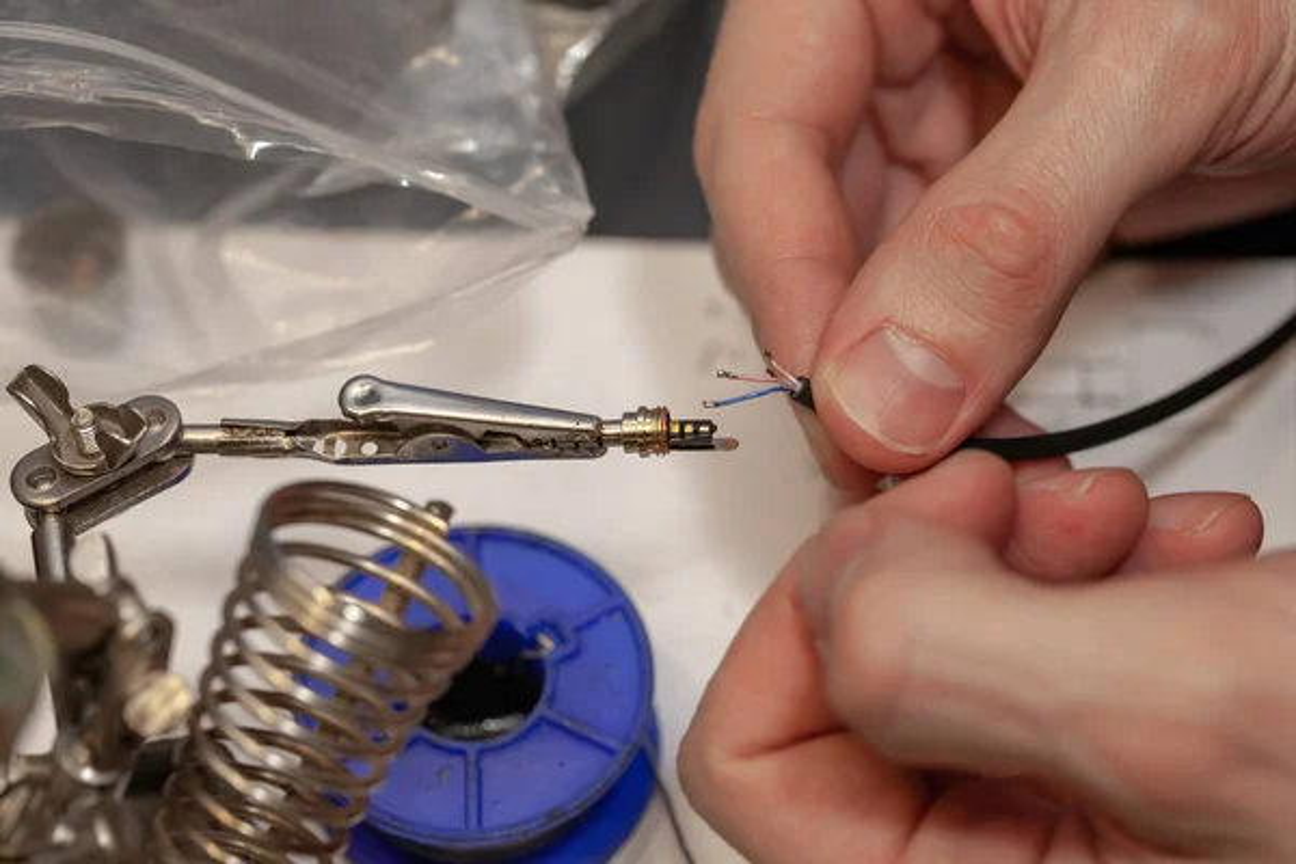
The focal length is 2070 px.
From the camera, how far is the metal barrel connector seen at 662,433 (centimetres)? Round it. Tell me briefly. Close to 25 cm.
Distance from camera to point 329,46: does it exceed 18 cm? yes
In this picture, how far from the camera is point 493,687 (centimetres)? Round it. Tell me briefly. It's about 28 cm away.
